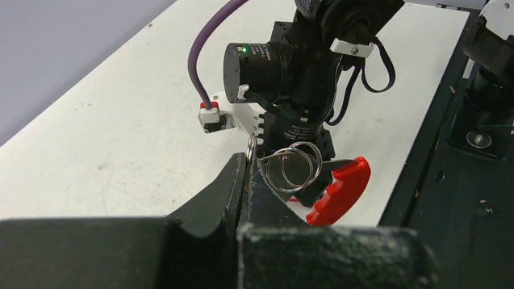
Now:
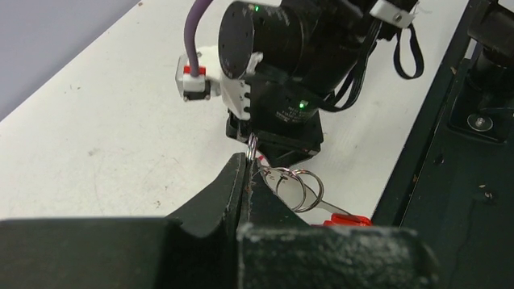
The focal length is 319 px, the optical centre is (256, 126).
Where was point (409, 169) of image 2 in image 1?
[411, 184]
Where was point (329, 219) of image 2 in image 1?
hidden
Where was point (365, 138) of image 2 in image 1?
[367, 154]
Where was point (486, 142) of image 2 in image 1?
[486, 158]
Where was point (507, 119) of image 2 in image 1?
[505, 136]
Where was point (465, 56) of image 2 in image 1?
[463, 76]
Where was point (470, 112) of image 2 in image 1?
[468, 130]
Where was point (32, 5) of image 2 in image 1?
[49, 26]
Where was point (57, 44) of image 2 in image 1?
[70, 63]
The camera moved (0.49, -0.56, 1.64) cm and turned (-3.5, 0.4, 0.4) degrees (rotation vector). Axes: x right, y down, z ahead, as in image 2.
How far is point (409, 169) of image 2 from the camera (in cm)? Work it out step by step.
In image 1: (411, 184)
Lens distortion: small
With the camera's turn undone = (411, 184) rotated by (3.5, -0.4, -0.4) degrees = (407, 163)
Shift in y = 163 - 169 = -6 px, too small to triangulate
Depth by eye ≈ 42.1 cm
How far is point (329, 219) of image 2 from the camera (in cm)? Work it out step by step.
In image 1: hidden, so can't triangulate
Depth by eye ≈ 39.6 cm
